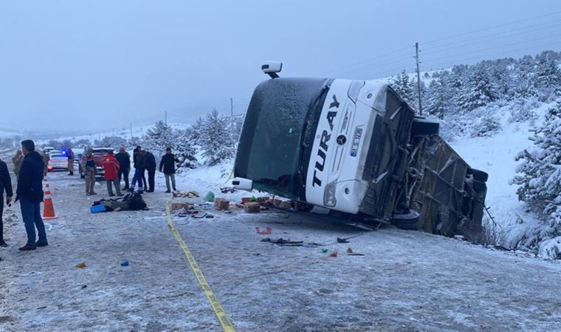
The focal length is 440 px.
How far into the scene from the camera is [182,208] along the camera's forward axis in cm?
1070

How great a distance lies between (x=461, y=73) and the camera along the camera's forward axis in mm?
61750

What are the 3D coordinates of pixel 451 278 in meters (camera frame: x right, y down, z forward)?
(2.05, 1.35, 5.23)

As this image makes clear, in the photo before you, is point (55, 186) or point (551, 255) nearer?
point (551, 255)

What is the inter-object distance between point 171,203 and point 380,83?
6.72m

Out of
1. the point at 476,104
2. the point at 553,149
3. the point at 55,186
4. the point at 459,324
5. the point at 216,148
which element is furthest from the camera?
the point at 476,104

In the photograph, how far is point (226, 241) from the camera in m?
7.41

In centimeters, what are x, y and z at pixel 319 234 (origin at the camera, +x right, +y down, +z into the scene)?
(71, 127, 802)

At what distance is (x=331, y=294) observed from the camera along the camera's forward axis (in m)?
4.57

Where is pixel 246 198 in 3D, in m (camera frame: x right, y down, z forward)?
(-0.95, 0.89, 12.12)

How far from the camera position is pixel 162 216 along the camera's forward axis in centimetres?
1033

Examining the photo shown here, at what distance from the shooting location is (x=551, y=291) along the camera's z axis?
4867 mm

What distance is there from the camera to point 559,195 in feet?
35.5

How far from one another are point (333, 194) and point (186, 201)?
6740mm

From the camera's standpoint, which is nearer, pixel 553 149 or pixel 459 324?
pixel 459 324

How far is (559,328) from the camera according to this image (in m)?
3.74

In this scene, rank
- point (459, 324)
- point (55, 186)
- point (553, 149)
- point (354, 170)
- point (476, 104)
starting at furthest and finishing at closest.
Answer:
point (476, 104) > point (55, 186) > point (553, 149) > point (354, 170) > point (459, 324)

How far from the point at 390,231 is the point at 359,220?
2.56 ft

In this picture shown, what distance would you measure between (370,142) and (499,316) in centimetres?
388

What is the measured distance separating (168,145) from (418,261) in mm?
32010

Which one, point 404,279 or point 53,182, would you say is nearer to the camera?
point 404,279

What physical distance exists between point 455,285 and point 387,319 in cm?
148

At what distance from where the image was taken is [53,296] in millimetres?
4668
